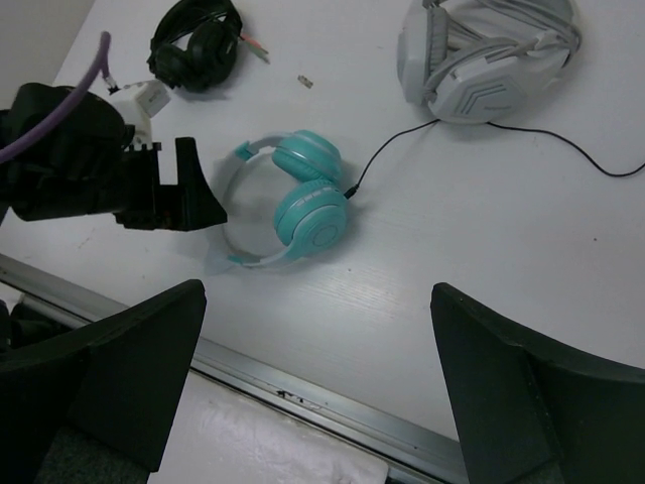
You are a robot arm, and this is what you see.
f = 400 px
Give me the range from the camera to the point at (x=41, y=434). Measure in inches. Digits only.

2.6

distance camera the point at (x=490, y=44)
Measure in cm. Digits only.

39.0

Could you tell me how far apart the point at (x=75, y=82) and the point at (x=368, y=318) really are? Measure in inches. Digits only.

28.2

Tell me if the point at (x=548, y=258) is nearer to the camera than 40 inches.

yes

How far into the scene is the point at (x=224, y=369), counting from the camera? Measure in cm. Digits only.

48.9

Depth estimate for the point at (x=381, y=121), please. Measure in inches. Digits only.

20.3

